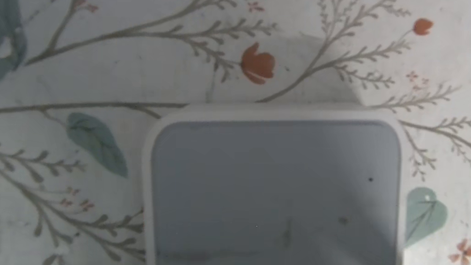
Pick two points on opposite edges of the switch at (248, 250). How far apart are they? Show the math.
Real span ~ 6.6 cm
Endpoints: (146, 254), (403, 244)
Span in the image = sqrt((403 - 146)**2 + (254 - 244)**2) = 257 px
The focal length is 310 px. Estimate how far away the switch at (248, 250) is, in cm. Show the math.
Depth = focal length * real span / span in the image = 310 * 6.6 / 257 = 8.0 cm
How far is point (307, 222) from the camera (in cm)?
7.9
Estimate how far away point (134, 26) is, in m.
0.093
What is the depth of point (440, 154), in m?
0.114
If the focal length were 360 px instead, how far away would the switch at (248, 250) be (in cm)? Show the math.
Depth = focal length * real span / span in the image = 360 * 6.6 / 257 = 9.2 cm
